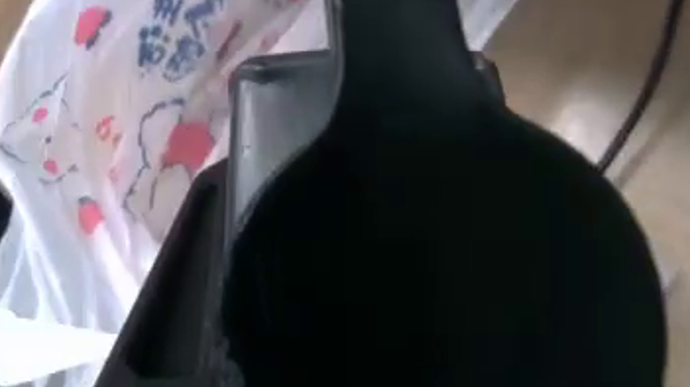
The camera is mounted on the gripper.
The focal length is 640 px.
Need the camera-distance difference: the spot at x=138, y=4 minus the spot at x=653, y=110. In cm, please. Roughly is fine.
6 cm
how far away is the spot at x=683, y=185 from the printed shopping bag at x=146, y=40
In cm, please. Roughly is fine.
31 cm
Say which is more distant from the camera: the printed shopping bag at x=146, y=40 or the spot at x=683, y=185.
The printed shopping bag at x=146, y=40
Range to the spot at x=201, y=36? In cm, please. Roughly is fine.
43 cm
